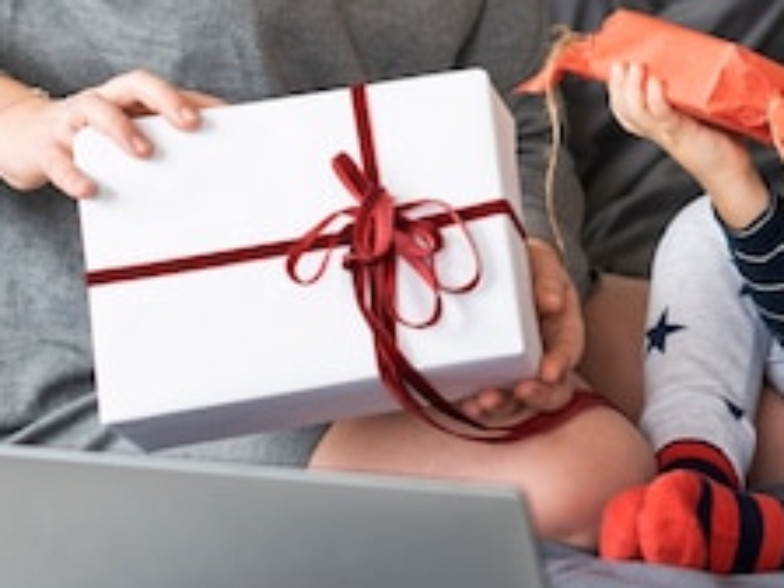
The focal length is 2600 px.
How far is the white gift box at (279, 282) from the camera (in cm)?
166.0
